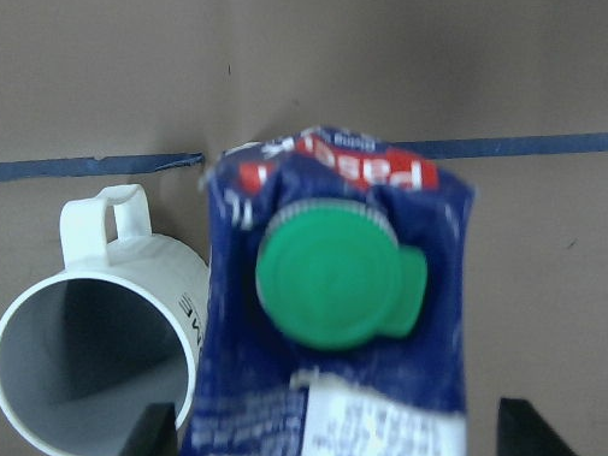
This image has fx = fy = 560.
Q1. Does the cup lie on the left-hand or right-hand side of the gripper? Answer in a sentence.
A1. Measured against the claw, the cup lies left.

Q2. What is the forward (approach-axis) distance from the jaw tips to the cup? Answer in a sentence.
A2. To be level with the cup, the gripper must still advance 5.4 inches.

